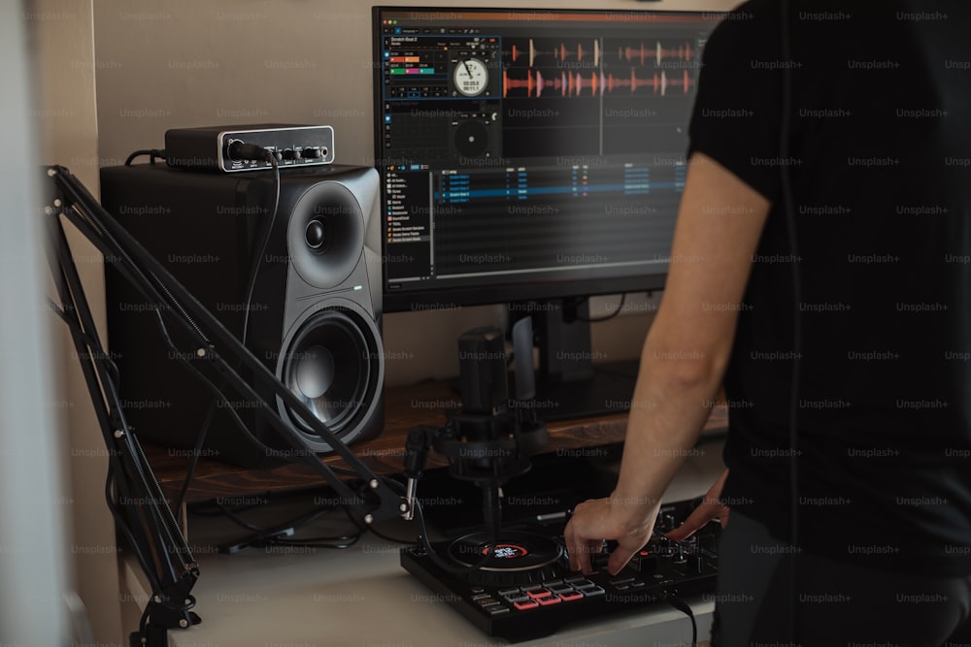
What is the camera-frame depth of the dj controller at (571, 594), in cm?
122.3
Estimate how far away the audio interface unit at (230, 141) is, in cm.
131.6
